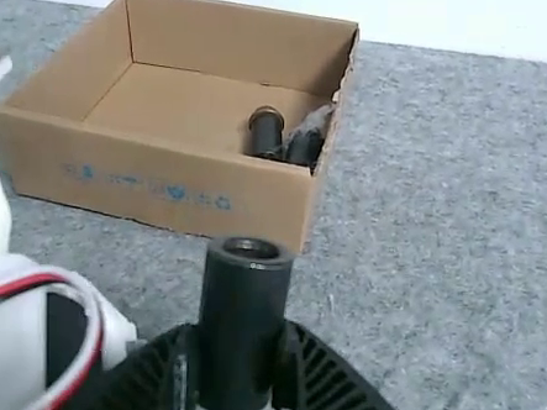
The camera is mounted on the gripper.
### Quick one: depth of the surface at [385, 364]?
about 222 mm

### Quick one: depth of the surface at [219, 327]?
about 122 mm

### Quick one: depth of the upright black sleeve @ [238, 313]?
about 120 mm

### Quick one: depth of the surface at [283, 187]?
about 236 mm

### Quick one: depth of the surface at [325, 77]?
about 362 mm

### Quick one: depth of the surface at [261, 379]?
about 125 mm

